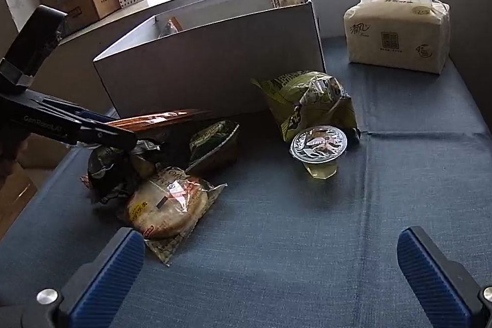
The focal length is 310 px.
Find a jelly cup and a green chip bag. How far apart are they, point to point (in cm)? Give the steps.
Jelly cup: pixel (318, 147), depth ≈ 25.0 cm
Green chip bag: pixel (313, 101), depth ≈ 27.5 cm
Gap in the image plane ≈ 4.1 cm
Depth gap = 27.5 - 25.0 = 2.5 cm
Distance = √(gap in the image plane² + depth gap²) = √(4.1² + 2.5²) = 4.8 cm
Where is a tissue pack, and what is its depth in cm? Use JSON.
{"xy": [397, 37], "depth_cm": 34.7}
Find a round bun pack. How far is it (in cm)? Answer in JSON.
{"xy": [166, 204], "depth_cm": 25.4}
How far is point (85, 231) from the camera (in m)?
0.28
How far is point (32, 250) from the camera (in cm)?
26.6
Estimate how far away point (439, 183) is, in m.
0.22
